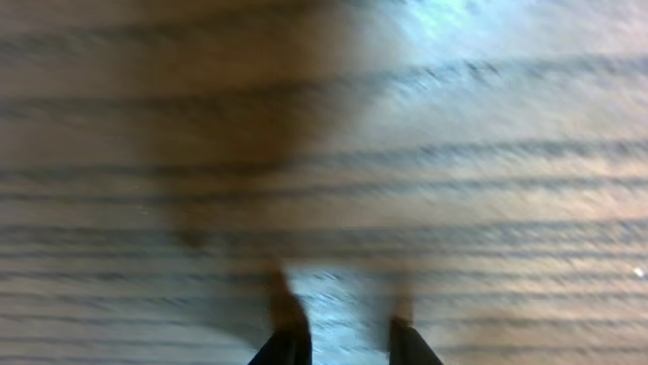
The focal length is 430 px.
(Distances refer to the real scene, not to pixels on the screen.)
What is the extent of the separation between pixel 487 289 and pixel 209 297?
0.061 meters

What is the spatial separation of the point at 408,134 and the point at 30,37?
0.214 feet

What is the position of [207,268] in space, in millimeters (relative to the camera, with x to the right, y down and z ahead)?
(-24, 18, 87)

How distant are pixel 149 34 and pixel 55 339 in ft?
0.224

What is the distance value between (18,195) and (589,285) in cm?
11.9

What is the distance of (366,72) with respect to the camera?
0.075 metres

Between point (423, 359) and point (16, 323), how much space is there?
0.084 m

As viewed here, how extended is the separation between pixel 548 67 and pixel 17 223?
10.3cm

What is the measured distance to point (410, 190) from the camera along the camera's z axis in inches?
3.26

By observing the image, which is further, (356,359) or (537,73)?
(356,359)

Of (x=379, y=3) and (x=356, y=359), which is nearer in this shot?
(x=379, y=3)

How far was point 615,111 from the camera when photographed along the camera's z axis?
7.9 centimetres

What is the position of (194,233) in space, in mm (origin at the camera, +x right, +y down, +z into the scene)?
(-26, 10, 84)

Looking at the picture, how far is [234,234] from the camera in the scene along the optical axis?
0.084m

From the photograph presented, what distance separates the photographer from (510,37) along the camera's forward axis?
0.074 m

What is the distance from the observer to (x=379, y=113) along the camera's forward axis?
77mm

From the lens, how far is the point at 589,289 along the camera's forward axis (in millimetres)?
93

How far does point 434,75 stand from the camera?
0.247 ft

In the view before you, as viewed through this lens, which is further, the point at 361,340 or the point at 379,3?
the point at 361,340

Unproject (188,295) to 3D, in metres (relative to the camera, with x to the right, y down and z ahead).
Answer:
(-0.028, 0.024, 0.089)

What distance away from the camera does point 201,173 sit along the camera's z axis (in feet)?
0.261
